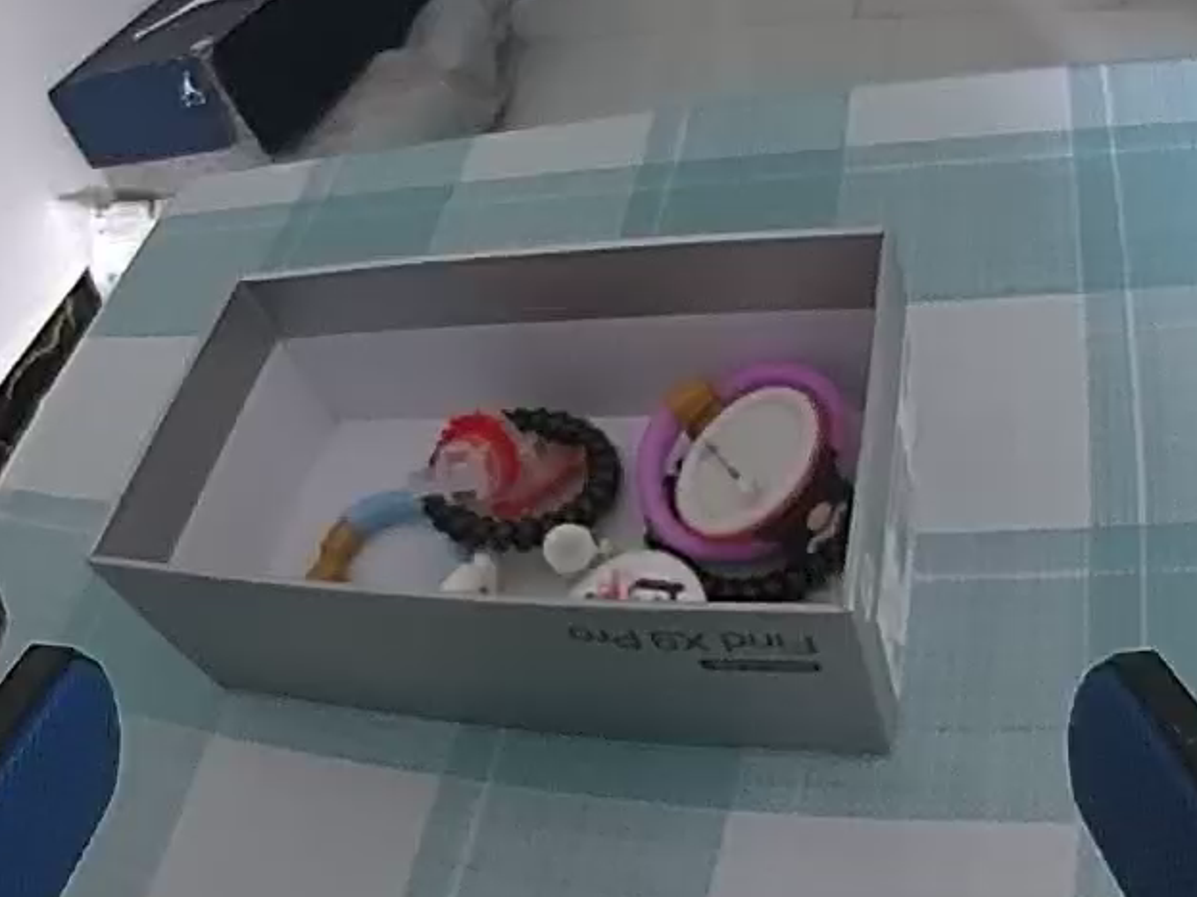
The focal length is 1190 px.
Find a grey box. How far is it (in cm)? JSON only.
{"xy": [327, 377], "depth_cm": 34.5}
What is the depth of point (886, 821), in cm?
22.5
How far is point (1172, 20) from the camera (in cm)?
106.9
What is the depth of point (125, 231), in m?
1.133
